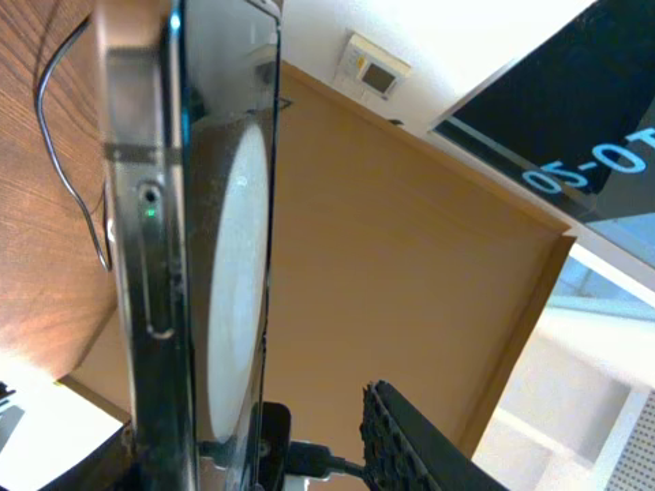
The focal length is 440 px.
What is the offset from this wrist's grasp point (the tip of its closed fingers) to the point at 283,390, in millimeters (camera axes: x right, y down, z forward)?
(-86, 272, 832)

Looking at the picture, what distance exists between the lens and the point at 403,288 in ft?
3.239

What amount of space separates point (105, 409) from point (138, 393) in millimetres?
921

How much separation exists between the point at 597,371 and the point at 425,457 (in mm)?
1977

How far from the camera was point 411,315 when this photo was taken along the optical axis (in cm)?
98.4

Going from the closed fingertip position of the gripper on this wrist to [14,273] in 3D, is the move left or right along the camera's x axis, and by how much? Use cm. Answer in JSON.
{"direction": "left", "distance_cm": 30.0}

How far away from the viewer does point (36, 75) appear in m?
0.293

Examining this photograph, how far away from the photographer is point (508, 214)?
1.038 meters

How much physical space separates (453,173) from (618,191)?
1.024 feet

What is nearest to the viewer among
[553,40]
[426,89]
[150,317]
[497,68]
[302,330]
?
[150,317]

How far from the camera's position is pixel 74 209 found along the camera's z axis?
0.459m

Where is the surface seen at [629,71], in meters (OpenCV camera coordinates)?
(0.404, -0.234, 0.625)

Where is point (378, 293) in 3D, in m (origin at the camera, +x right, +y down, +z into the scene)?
(0.109, 0.105, 0.978)

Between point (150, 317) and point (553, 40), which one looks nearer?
point (150, 317)

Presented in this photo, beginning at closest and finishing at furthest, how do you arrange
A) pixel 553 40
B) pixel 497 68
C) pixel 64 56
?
pixel 64 56 < pixel 553 40 < pixel 497 68

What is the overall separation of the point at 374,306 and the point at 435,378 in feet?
0.672

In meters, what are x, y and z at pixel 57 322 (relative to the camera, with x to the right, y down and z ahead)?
(-0.386, 0.110, 0.602)

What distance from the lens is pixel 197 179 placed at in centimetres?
6.2

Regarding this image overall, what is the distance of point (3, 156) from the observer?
305 millimetres

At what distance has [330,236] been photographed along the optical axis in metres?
0.973

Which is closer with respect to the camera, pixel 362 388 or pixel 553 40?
pixel 553 40

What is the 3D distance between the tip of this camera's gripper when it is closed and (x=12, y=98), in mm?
309

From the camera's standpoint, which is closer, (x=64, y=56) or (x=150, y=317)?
(x=150, y=317)

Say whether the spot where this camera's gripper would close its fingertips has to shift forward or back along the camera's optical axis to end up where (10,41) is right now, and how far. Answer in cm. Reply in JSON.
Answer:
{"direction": "forward", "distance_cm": 16.1}

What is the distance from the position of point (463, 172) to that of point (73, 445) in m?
0.993

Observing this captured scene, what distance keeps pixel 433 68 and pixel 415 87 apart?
0.078 m

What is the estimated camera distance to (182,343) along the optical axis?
6.1 centimetres
